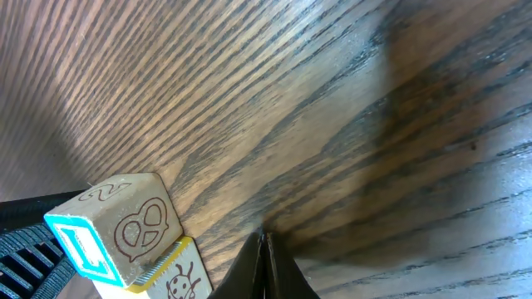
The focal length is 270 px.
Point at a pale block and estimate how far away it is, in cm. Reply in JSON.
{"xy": [115, 227], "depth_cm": 8.9}
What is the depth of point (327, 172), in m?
0.07
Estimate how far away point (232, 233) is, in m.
0.10
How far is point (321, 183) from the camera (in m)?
0.08
